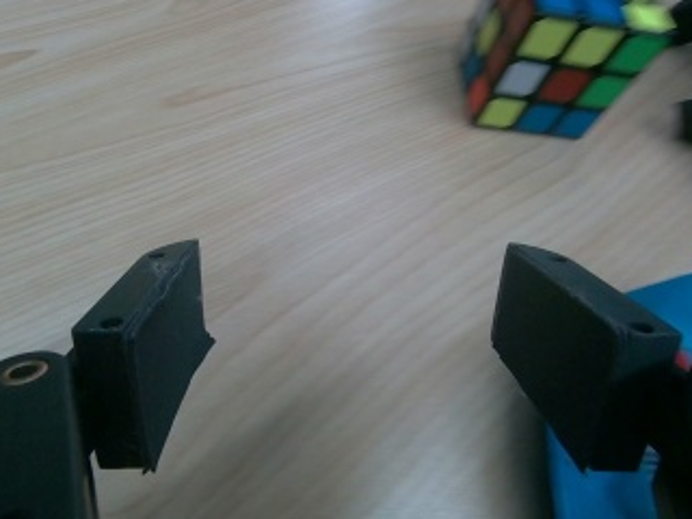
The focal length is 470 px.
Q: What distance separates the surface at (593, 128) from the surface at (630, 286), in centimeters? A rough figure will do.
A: approx. 9 centimeters
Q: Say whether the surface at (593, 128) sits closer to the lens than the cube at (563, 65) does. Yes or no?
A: no
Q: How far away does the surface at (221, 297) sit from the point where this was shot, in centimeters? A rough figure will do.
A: approx. 16 centimeters
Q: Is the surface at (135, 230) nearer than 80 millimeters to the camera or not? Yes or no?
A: no
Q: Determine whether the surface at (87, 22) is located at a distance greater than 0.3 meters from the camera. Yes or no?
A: no
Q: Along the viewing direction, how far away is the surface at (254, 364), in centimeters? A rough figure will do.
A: approx. 15 centimeters
